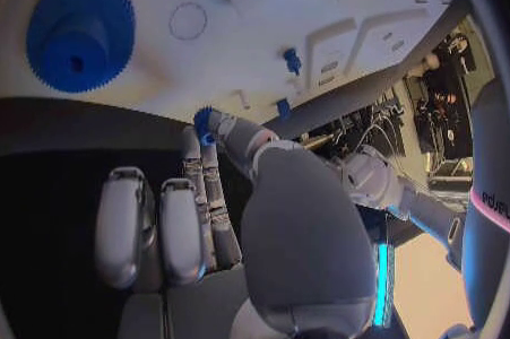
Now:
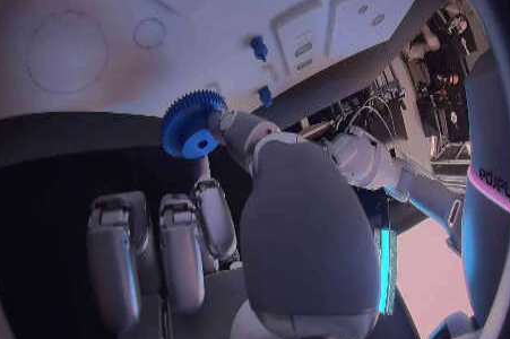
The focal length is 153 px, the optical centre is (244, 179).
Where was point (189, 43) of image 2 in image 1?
[226, 44]
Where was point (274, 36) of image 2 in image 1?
[306, 51]
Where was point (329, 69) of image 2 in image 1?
[344, 87]
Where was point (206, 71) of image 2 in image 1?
[234, 77]
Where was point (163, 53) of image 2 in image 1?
[196, 50]
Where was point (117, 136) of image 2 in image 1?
[126, 136]
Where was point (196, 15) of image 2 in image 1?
[241, 14]
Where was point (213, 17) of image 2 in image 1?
[257, 21]
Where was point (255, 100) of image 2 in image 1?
[272, 110]
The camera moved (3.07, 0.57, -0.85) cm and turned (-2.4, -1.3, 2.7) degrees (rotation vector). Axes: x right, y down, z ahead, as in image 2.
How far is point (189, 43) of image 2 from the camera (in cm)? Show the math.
In image 1: (226, 44)
Lens distortion: too large to triangulate
Estimated depth ≈ 10.4 cm
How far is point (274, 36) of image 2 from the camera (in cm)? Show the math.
In image 1: (306, 51)
Lens distortion: too large to triangulate
Estimated depth ≈ 13.2 cm
